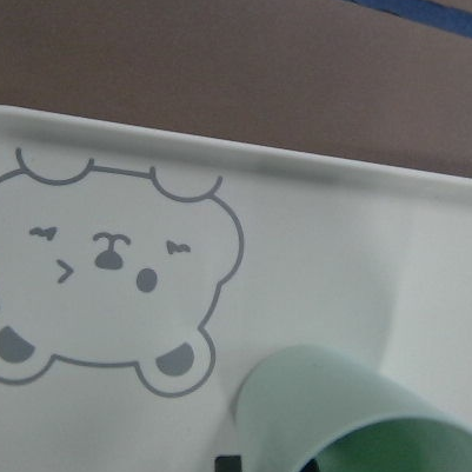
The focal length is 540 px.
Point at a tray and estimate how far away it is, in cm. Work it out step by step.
Location: (97, 276)
Edges: (228, 143), (228, 453)
Span in pixels = 453 - 143 = 310 px
Actual span ≈ 12.6 cm
Depth = focal length · actual span / span in pixels = 540 · 12.6 / 310 = 21.9 cm
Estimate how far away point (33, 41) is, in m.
0.201
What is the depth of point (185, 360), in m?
0.216
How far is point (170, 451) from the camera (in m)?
0.218
